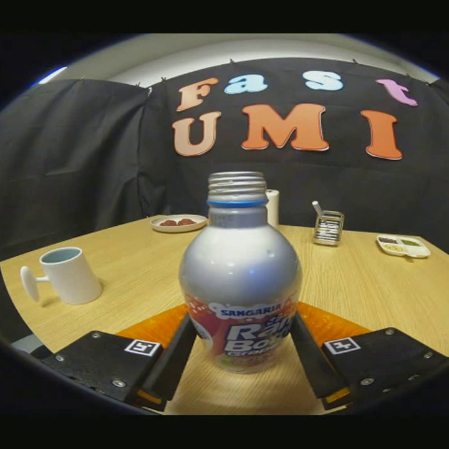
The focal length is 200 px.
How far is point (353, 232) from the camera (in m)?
0.597
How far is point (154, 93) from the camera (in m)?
0.823
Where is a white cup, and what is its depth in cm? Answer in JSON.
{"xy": [70, 274], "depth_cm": 22.1}
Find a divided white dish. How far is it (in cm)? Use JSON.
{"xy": [403, 245], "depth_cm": 44.3}
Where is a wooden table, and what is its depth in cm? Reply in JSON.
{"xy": [381, 293], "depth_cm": 28.4}
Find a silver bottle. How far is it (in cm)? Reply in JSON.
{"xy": [239, 274], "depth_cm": 8.5}
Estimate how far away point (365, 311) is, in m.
0.248
